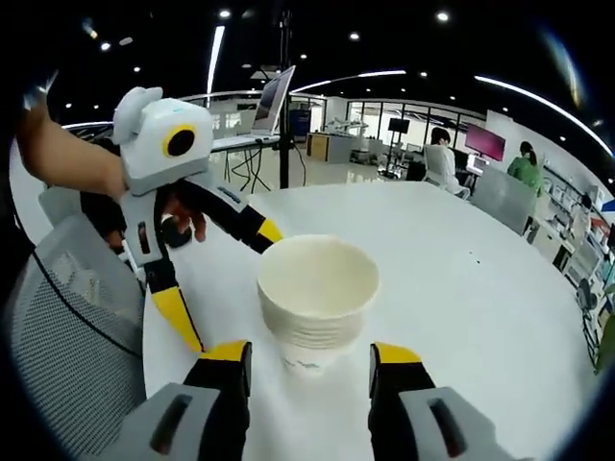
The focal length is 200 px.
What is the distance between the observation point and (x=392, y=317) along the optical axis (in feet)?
0.735

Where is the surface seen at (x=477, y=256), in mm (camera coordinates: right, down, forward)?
(394, 22, 353)

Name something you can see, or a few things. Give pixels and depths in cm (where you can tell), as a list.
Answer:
- worktop [461, 279]: 28.4 cm
- mesh chair [67, 327]

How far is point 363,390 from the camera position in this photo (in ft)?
0.490

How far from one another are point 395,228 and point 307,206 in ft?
0.707

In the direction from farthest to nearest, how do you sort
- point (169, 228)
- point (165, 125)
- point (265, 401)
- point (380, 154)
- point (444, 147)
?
1. point (380, 154)
2. point (444, 147)
3. point (169, 228)
4. point (265, 401)
5. point (165, 125)

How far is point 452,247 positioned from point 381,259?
21.5cm

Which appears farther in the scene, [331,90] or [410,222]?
[331,90]

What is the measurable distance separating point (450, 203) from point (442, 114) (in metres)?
4.993

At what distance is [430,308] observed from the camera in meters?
0.234

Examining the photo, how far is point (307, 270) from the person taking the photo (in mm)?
132

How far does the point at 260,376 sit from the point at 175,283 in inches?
4.56

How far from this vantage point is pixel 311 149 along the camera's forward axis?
4.796 metres

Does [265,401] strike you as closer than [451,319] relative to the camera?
Yes

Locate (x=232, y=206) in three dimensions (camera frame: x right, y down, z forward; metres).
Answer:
(-0.066, -0.035, 0.165)

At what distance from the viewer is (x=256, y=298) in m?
0.242

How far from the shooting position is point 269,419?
0.403 feet

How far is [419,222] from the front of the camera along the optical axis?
0.468m
